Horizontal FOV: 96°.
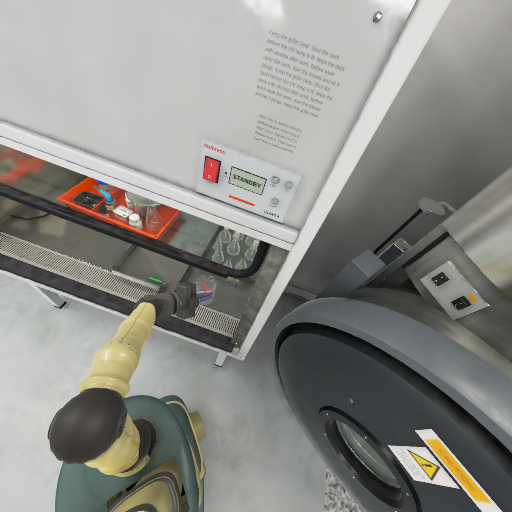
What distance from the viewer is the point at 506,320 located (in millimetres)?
483

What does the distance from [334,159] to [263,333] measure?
162.8 centimetres

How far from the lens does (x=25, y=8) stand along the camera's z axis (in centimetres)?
39.4

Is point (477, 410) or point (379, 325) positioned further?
point (379, 325)

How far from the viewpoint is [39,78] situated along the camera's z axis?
463 millimetres

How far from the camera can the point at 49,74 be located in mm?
454

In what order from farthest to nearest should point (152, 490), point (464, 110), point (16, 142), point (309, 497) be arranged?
point (309, 497) → point (464, 110) → point (16, 142) → point (152, 490)

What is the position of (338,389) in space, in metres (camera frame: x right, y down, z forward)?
(0.226, 0.366, 0.626)

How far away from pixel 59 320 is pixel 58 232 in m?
0.816

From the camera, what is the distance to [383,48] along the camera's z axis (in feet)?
1.076

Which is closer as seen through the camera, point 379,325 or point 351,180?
point 379,325

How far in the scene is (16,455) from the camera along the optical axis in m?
1.177

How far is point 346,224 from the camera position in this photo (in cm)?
135.3

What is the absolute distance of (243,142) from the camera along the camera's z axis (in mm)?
452

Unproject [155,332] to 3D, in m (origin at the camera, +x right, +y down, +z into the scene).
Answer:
(-0.733, 0.558, 1.668)

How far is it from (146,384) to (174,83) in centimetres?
165.5

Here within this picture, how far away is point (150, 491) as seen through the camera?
0.513 m

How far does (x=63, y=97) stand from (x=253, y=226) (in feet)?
1.570

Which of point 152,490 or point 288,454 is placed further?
point 288,454

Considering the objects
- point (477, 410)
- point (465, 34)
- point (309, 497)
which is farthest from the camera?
point (309, 497)

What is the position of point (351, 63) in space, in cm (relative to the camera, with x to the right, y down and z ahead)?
(14.4, -29.1, 34.5)

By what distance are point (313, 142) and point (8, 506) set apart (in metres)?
1.998

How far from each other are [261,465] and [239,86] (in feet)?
5.997
